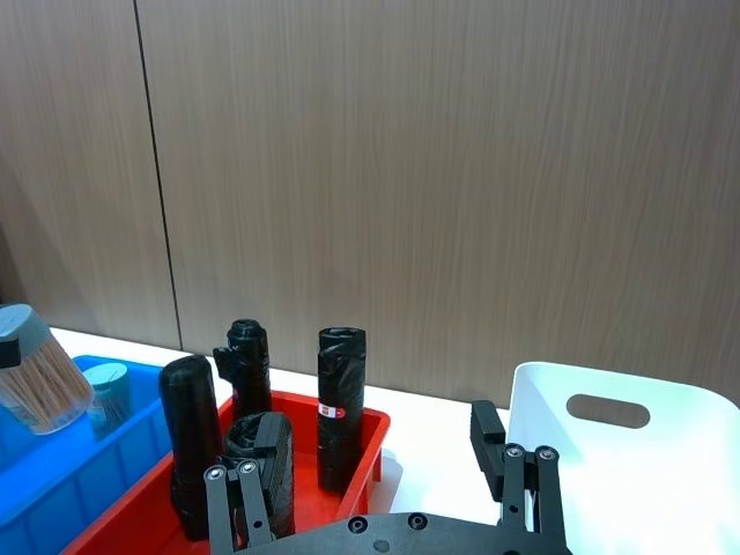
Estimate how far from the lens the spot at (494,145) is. approx. 50.7 cm
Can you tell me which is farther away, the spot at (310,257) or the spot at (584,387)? the spot at (310,257)
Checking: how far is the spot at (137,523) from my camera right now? approx. 36.0 cm
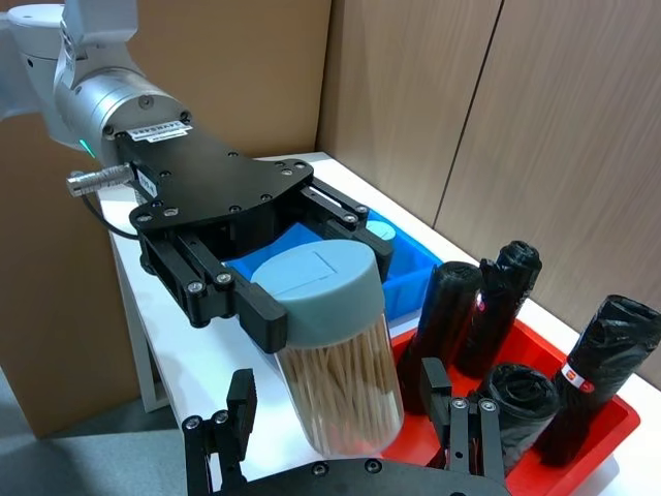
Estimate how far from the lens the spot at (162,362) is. approx. 41.9 cm
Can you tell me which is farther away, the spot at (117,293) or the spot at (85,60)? the spot at (117,293)
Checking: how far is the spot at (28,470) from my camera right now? approx. 91.8 cm
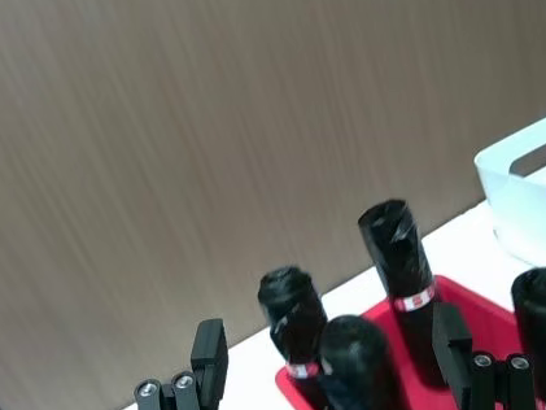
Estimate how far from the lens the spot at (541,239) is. approx. 49.4 cm
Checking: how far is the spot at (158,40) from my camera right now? approx. 47.0 cm
